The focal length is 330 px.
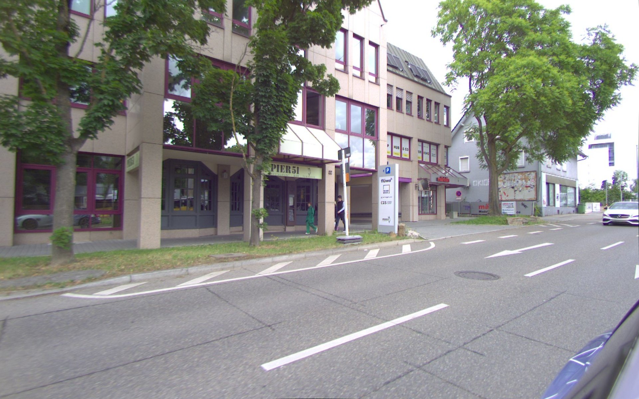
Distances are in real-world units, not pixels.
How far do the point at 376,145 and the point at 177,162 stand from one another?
9817 mm

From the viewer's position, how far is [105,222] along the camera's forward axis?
504 inches

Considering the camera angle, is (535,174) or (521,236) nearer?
(521,236)

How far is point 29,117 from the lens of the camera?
643 centimetres

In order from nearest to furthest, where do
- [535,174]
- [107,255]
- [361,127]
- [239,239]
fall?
[107,255] < [239,239] < [361,127] < [535,174]

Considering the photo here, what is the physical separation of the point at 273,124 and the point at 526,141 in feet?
95.0

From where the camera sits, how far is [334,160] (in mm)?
14470

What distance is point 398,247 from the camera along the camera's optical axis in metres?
10.2

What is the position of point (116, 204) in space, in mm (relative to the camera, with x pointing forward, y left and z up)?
(13093, 7881, -330)

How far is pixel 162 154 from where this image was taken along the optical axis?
1323 centimetres

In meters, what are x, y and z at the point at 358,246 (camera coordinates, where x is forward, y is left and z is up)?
(9.89, -1.30, -1.46)

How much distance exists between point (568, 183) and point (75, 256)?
133 feet

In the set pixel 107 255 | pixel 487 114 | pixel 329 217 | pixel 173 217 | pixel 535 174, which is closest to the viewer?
pixel 107 255

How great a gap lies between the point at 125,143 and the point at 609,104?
25.2 metres

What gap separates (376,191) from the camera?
57.6 ft

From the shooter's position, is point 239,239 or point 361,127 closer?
point 239,239

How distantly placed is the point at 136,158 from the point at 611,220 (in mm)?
25497

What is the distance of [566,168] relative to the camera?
1286 inches

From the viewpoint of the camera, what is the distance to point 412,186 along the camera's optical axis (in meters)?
24.5

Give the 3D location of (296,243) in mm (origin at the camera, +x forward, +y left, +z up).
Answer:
(10465, 612, -1458)

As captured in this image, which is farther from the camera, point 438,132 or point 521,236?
point 438,132

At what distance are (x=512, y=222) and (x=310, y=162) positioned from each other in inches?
535

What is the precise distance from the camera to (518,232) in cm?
1468
